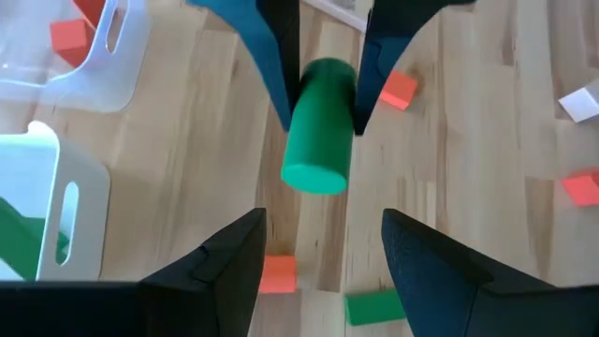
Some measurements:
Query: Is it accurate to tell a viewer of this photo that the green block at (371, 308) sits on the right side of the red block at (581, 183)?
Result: no
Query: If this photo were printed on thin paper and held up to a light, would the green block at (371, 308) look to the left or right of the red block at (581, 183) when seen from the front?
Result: left
